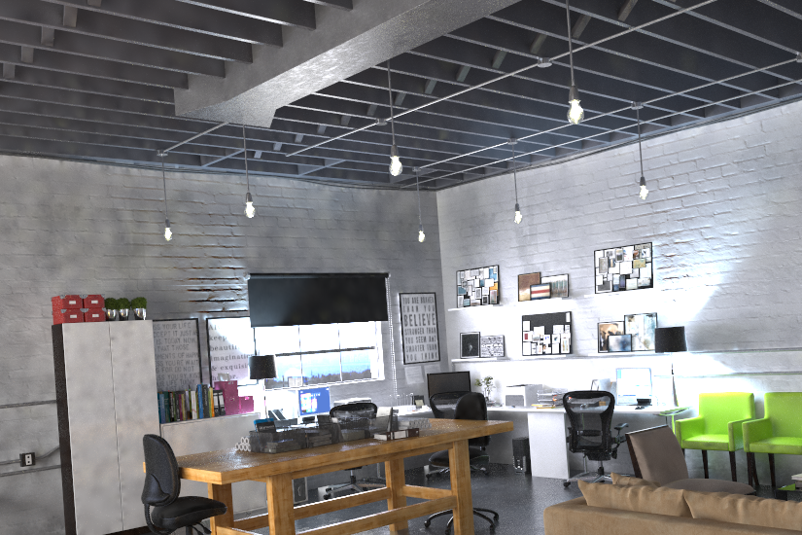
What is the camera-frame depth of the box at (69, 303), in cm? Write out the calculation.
Edges: (51, 302), (83, 301)
True span across the line of sight ≈ 29.4 cm
Span in the image = √((83 - 51)² + (302 - 301)²) = 32 px
Focal length ≈ 860 px
Distance from the camera = focal length · true span / span in the image = 860 · 29.4 / 32 = 790.1 cm
